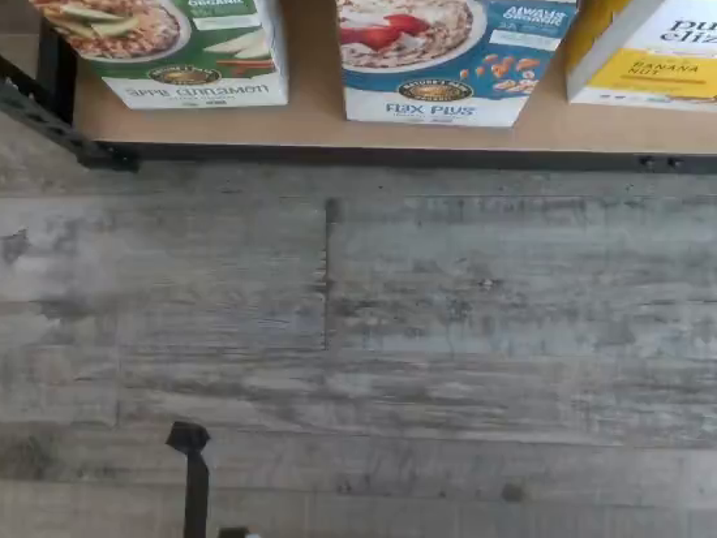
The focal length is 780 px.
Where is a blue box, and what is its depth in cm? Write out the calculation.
Position in the image: (456, 18)
Edge pixels: (336, 20), (572, 20)
Size in the image = 572 - 336 = 236 px
Physical size: about 12.4 cm
Distance from the camera = focal length * physical size / size in the image = 780 * 12.4 / 236 = 41.0 cm
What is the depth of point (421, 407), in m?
0.65
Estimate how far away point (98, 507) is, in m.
0.67
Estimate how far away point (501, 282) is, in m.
0.66
